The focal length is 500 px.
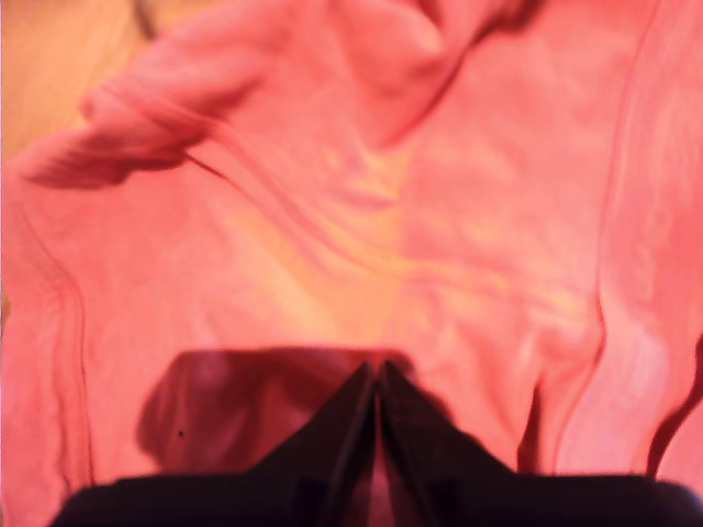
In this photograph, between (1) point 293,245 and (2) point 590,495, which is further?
(1) point 293,245

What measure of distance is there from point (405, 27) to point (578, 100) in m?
0.058

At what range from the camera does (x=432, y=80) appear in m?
0.157

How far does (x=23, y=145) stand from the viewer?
17.7 centimetres

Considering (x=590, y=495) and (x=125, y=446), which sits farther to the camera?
(x=125, y=446)

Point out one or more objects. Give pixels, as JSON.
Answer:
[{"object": "underwear", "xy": [439, 220]}]

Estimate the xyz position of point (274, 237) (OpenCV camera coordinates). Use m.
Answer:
(-0.030, -0.012, 0.168)

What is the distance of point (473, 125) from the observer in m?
0.160

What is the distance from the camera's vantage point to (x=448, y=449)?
8.6 cm

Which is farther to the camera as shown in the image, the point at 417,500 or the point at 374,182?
the point at 374,182

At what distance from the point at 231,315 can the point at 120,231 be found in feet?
0.162

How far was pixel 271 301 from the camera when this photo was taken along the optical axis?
16.5 cm

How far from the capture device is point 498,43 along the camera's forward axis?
0.159 metres

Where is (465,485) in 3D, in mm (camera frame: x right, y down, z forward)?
(11, 24, 56)

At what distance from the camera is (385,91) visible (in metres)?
0.160

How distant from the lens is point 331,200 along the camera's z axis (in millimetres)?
166

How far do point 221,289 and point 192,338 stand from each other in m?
0.019

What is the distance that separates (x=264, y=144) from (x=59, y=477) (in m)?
0.133
